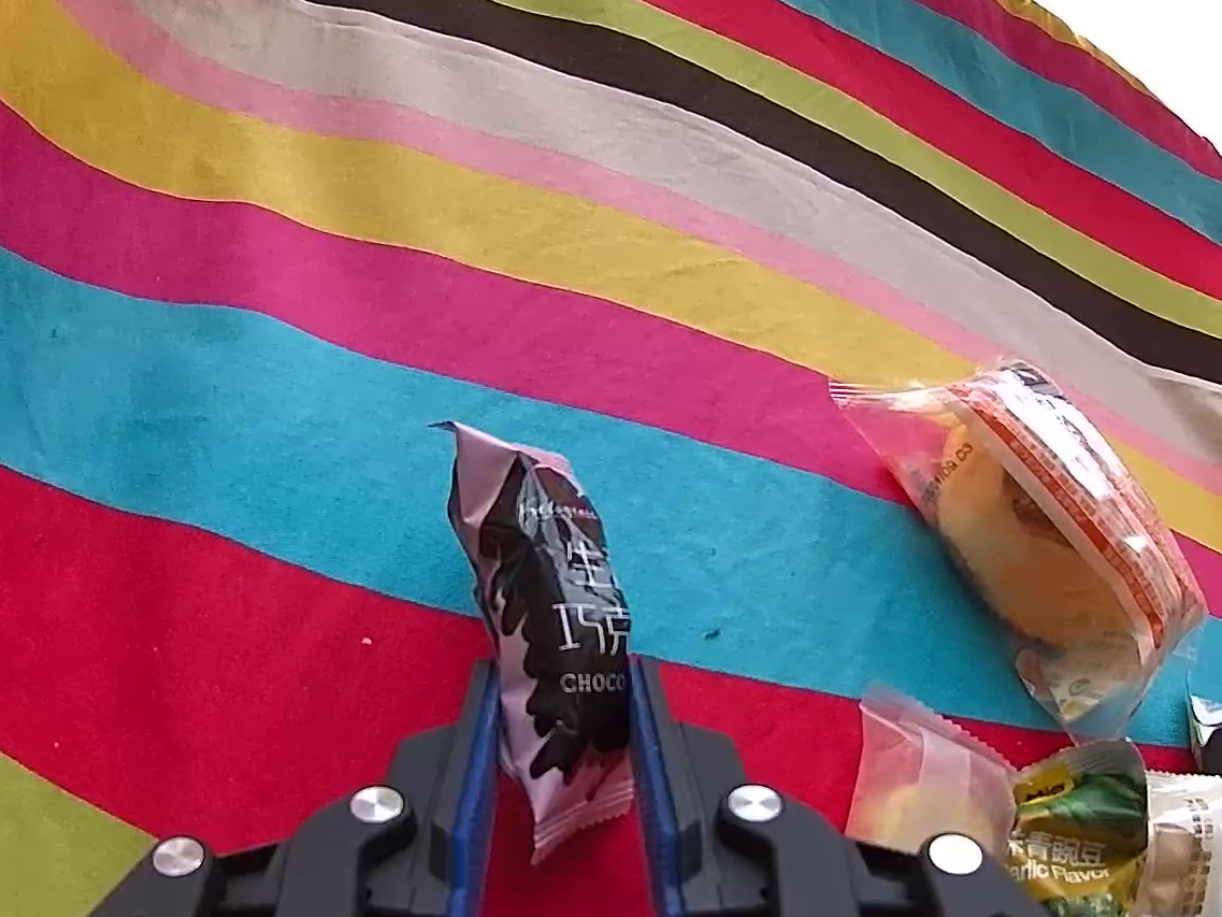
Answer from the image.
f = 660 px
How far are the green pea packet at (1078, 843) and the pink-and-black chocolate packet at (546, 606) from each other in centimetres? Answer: 12.6 centimeters.
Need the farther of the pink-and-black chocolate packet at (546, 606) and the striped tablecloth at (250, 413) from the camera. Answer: The striped tablecloth.
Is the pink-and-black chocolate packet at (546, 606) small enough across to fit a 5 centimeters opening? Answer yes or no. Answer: Yes.
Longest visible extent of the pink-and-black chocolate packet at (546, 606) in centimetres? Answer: 7.5 centimeters.
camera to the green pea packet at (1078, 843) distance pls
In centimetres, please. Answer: 9.7 centimeters.
